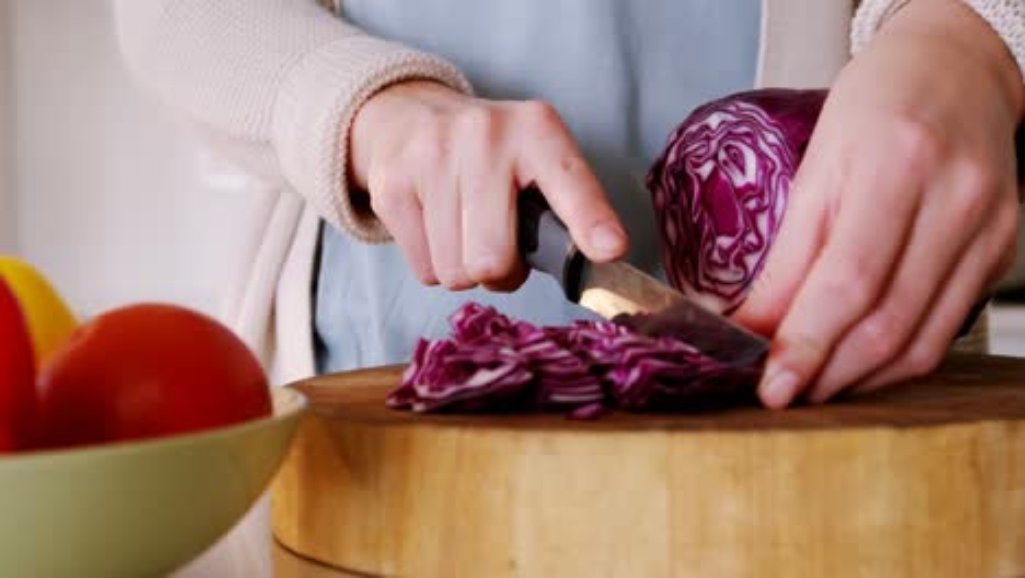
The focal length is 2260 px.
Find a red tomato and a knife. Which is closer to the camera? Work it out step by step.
Red tomato: at (147, 377), depth ≈ 85.3 cm
Knife: at (627, 290), depth ≈ 104.6 cm
Depths: 85.3 < 104.6
Answer: red tomato
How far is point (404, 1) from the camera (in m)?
1.362
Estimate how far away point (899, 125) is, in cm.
102.1
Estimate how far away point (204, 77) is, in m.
1.317
